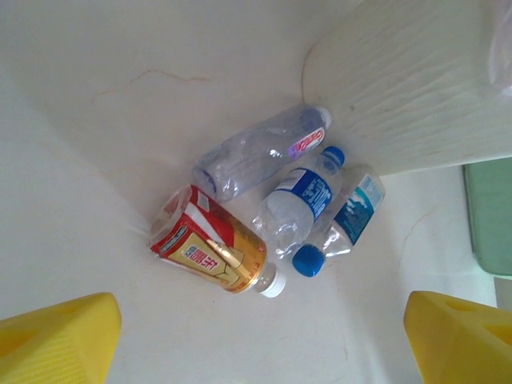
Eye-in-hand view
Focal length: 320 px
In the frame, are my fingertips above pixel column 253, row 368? Yes.
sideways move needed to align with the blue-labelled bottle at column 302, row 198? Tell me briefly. 4.3 centimeters right, more or less.
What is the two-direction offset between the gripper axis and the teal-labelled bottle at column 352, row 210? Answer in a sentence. Shift 10.4 centimeters right and 10.0 centimeters down.
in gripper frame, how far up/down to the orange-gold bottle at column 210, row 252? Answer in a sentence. Go 8.0 centimeters down.
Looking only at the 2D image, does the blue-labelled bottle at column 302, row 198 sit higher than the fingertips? Yes.
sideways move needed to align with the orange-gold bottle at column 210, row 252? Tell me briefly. 3.9 centimeters left, more or less.
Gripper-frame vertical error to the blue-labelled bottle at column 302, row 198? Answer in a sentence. It's 6.9 centimeters down in the gripper's frame.
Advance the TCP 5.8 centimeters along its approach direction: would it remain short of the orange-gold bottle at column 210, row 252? yes
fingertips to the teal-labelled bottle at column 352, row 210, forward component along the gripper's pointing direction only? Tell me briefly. 24.0 centimeters in the pointing direction.
